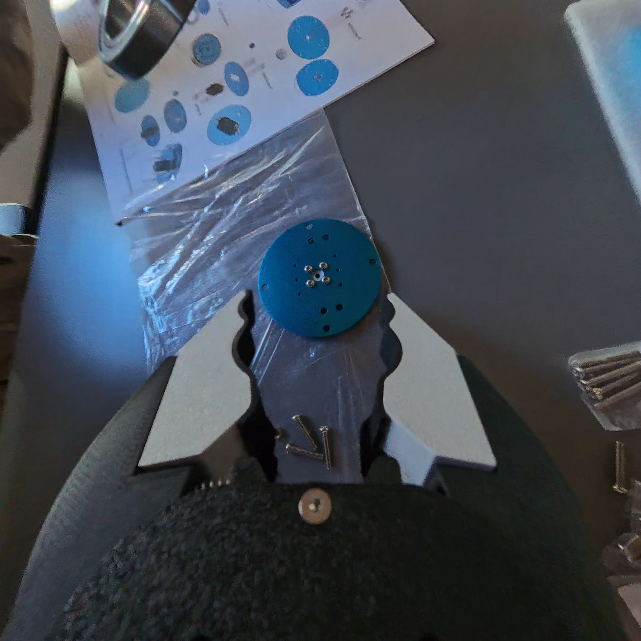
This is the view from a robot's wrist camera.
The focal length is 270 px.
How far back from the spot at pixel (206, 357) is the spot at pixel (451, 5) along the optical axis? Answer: 11.3 cm
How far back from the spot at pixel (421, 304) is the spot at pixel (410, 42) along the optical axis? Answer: 4.2 cm
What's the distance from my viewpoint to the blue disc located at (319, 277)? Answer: 17.2 cm
